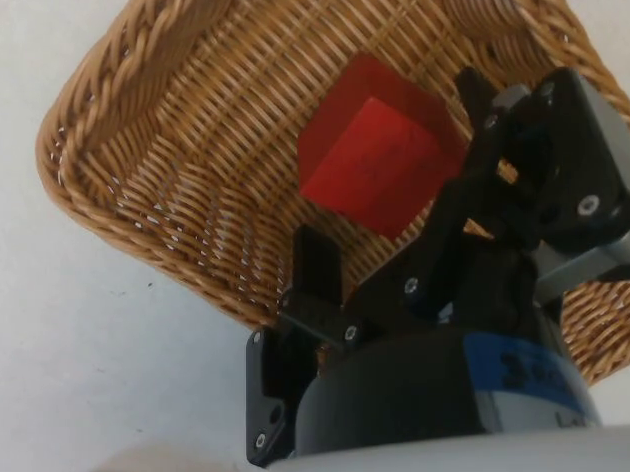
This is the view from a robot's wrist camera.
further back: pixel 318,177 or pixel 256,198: Pixel 256,198
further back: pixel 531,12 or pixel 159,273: Pixel 159,273
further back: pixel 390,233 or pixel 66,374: Pixel 66,374
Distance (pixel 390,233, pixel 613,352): 15.9 cm
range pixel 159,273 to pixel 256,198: 8.7 cm
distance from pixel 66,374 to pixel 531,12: 35.1 cm
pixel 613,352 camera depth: 33.0 cm
